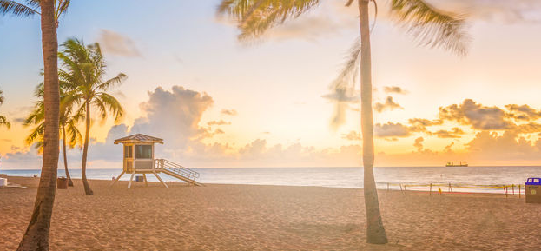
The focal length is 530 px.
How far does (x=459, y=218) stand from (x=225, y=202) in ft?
31.1

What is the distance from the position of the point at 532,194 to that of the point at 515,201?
1391 mm

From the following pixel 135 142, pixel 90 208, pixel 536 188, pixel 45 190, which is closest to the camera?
pixel 45 190

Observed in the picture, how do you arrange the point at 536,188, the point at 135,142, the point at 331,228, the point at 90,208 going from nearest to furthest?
the point at 331,228 < the point at 90,208 < the point at 536,188 < the point at 135,142

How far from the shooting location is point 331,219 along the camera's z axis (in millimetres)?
16884

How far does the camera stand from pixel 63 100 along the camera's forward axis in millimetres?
28093

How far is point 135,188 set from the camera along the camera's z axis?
35502mm

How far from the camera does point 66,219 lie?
14.6 m

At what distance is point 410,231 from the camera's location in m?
14.2

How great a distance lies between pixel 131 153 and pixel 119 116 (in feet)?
23.7

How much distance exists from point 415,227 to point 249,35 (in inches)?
267

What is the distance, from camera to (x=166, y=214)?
17321 millimetres

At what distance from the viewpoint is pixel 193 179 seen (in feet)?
135

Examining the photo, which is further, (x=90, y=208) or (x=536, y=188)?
(x=536, y=188)

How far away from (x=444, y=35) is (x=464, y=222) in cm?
577

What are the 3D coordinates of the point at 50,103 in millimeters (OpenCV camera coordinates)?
(-3456, -342, 7865)

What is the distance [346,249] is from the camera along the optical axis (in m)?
10.9

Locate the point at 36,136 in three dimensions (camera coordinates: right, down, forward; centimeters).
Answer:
(-1555, 75, 3300)

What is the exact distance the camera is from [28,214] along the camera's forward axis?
1570 centimetres

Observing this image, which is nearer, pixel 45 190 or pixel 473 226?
pixel 45 190

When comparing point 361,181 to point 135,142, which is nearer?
point 135,142

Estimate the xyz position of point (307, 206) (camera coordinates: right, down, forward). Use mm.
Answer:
(1336, 3268, 22281)

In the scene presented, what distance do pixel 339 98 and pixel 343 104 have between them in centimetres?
20
